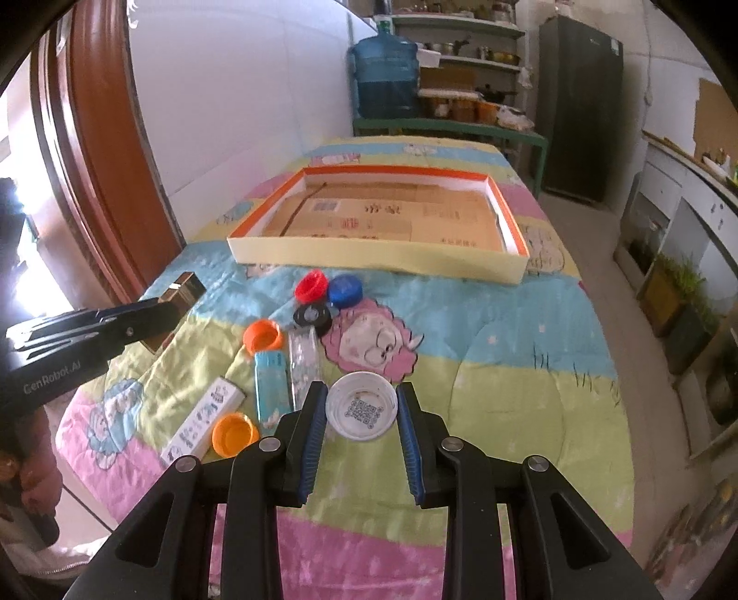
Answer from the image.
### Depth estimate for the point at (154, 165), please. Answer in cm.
Seen from the camera, the point at (154, 165) lies at a depth of 25.6 centimeters.

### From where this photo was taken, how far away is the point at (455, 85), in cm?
The depth of the point at (455, 85) is 87.0 centimeters.

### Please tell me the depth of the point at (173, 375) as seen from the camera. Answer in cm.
The camera is separated from the point at (173, 375) by 19.3 centimeters.

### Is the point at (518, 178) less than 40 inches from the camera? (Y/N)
Y

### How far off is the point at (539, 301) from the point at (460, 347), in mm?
The direct distance between the point at (460, 347) and the point at (539, 301) works out to 101 millimeters.

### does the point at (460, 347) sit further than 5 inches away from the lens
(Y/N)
Y

